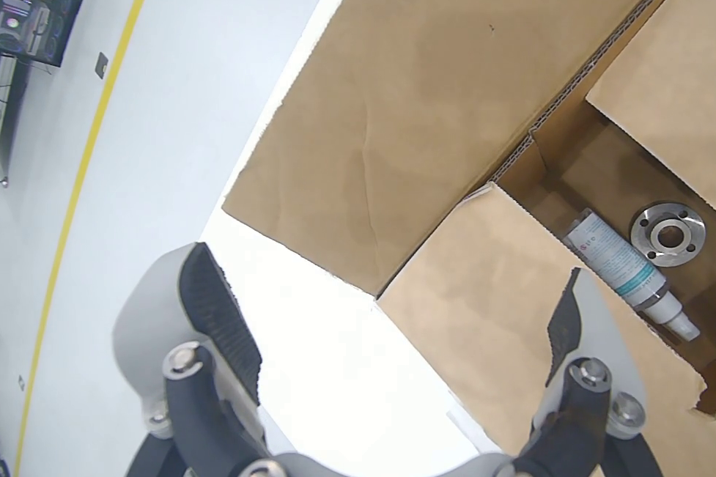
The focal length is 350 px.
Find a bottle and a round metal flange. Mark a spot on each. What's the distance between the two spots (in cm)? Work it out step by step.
Bottle: pixel (596, 243), depth ≈ 29.5 cm
Round metal flange: pixel (667, 233), depth ≈ 30.4 cm
Gap in the image plane ≈ 7.3 cm
Depth gap = 30.4 − 29.5 = 0.9 cm
Total distance = √(gap in the image plane² + depth gap²) = √(7.3² + 0.9²) = 7.4 cm
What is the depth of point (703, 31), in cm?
17.5
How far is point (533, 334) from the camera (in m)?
0.21
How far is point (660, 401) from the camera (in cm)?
18.4
